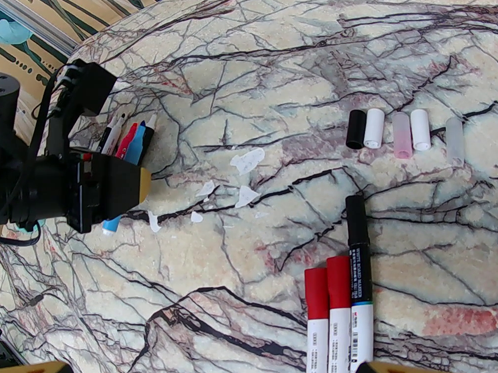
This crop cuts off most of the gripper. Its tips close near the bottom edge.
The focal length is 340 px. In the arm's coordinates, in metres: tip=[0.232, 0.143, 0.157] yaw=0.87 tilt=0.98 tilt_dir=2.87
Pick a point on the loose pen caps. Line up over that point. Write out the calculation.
Loose pen caps: pixel (401, 135)
Going straight down, the gripper lands at: (333, 335)
Error right in the picture ≈ 0.072 m
Error up in the picture ≈ 0.143 m
Picture right, in the arm's axes = (cos(yaw), sin(yaw)) = (cos(0.87), sin(0.87)) = (0.645, 0.764)
Picture up, in the arm's axes = (-sin(yaw), cos(yaw)) = (-0.764, 0.645)
Move = error right * picture right + error up * picture up = 0.072 * (0.645, 0.764) + 0.143 * (-0.764, 0.645) = (-0.063, 0.147) m
New position = tip + move = (0.232, 0.143) + (-0.063, 0.147) = (0.169, 0.290) m
Length of the move = sqrt((-0.063)^2 + 0.147^2) = 0.160 m
Lined up before moving (within 0.02 m)? 0.160 >= 0.02, so no
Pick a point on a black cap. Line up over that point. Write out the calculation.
Black cap: pixel (355, 219)
Going straight down, the gripper lands at: (333, 335)
Error right in the picture ≈ 0.023 m
Error up in the picture ≈ 0.082 m
Picture right, in the arm's axes = (cos(yaw), sin(yaw)) = (cos(0.87), sin(0.87)) = (0.645, 0.764)
Picture up, in the arm's axes = (-sin(yaw), cos(yaw)) = (-0.764, 0.645)
Move = error right * picture right + error up * picture up = 0.023 * (0.645, 0.764) + 0.082 * (-0.764, 0.645) = (-0.048, 0.070) m
New position = tip + move = (0.232, 0.143) + (-0.048, 0.070) = (0.184, 0.213) m
Length of the move = sqrt((-0.048)^2 + 0.070^2) = 0.085 m
Lined up before moving (within 0.02 m)? 0.085 >= 0.02, so no
